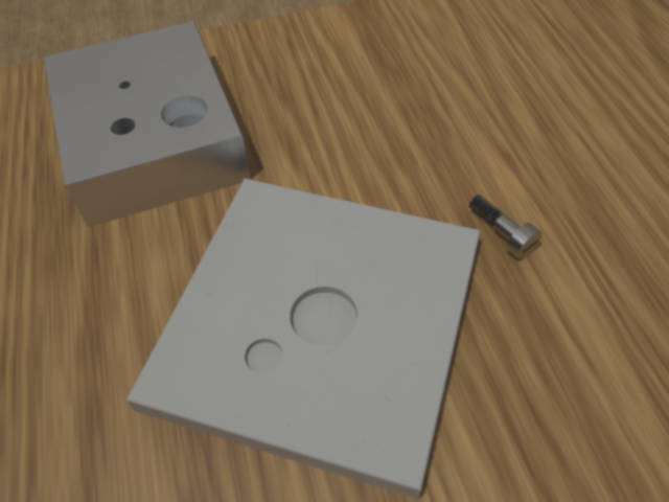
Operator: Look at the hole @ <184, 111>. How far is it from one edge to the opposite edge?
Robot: 22 mm
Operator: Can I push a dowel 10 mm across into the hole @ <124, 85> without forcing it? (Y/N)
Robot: N
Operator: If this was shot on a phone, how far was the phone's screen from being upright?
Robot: 54°
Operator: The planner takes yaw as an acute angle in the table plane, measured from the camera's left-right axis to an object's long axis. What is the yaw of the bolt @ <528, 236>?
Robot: 51°
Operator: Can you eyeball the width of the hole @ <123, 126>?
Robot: 12 mm
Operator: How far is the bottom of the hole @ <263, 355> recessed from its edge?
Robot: 3 mm
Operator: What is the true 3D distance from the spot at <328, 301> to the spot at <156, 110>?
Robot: 126 mm
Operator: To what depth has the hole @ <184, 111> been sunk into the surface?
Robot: 12 mm
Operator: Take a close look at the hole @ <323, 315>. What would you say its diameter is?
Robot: 27 mm
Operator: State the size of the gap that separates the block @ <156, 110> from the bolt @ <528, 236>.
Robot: 106 mm
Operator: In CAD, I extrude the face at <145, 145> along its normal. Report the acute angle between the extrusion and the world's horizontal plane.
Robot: 90°
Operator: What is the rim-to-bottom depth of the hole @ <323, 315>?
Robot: 5 mm
